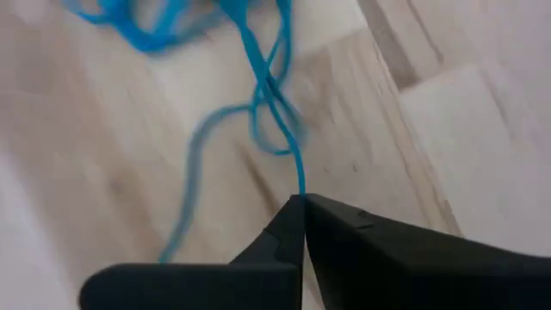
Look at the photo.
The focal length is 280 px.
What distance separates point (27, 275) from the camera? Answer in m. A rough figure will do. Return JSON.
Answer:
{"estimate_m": 0.13}
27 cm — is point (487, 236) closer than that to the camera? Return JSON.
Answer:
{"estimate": true}
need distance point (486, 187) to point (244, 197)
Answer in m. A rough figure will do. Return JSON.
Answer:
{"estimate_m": 0.10}
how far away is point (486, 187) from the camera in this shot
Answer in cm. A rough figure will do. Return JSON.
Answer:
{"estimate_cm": 11}
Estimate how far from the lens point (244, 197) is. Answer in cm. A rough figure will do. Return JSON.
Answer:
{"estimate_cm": 12}
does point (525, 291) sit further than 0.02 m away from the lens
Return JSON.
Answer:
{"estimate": true}
